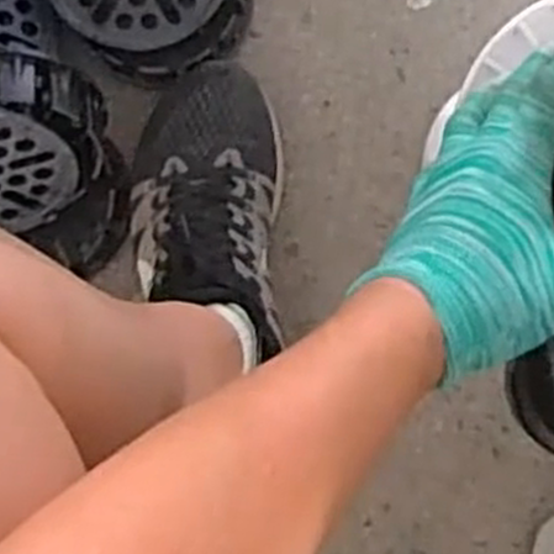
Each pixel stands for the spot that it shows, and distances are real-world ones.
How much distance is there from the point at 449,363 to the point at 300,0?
41.6cm

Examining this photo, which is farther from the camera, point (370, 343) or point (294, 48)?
point (294, 48)

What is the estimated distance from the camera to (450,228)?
1.388ft

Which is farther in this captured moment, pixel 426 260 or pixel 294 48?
pixel 294 48

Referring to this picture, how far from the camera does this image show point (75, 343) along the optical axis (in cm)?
39.2

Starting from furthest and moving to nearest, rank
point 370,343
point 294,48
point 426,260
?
1. point 294,48
2. point 426,260
3. point 370,343

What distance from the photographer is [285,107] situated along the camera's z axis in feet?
2.418

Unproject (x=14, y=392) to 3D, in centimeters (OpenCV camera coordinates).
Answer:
(-8.3, 3.5, 33.6)

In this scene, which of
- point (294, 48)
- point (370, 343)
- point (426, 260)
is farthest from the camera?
point (294, 48)

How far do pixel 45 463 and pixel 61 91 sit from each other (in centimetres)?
34.3

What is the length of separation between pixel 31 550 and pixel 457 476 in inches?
20.55

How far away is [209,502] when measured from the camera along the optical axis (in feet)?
0.997

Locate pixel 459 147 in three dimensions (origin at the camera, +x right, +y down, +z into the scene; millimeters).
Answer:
(90, -64, 474)

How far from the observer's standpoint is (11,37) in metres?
0.695

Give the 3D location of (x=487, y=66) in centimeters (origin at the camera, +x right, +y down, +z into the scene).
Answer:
(11.7, -11.6, 52.2)

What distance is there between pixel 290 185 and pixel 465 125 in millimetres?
271

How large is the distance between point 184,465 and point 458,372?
0.144 m

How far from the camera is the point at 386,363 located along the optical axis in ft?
1.224

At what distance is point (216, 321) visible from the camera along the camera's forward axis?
0.597m

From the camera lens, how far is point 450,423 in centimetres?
74.8

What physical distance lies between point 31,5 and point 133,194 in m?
0.156

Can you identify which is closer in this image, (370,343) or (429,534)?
(370,343)

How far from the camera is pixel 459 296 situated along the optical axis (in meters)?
0.406
